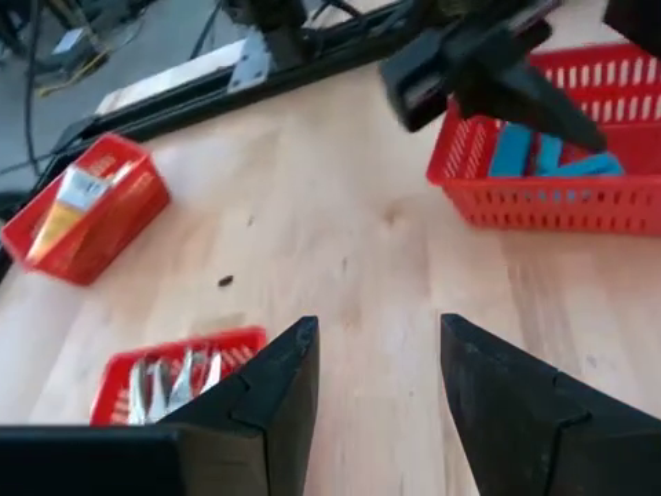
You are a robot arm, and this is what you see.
**depth from camera for the small blue rectangular block at 544,160
I need it in meters. Answer in JSON.**
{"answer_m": 0.285}

**In image terms, is the small blue rectangular block at 544,160 left of the end effector? Answer in JSON.**
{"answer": false}

